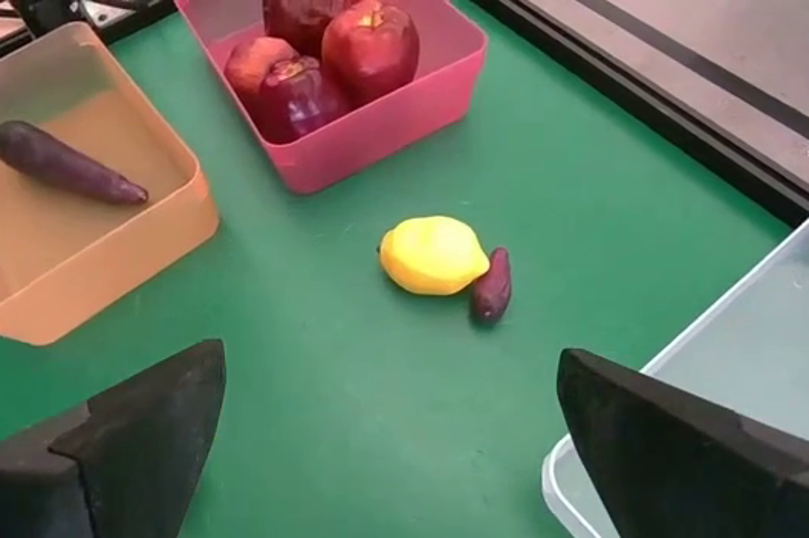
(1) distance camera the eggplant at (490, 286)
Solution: Roughly 31.8 centimetres from the viewpoint.
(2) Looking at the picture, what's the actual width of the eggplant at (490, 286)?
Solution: Around 2.5 centimetres, I'd say.
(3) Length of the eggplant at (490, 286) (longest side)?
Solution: close to 4.8 centimetres
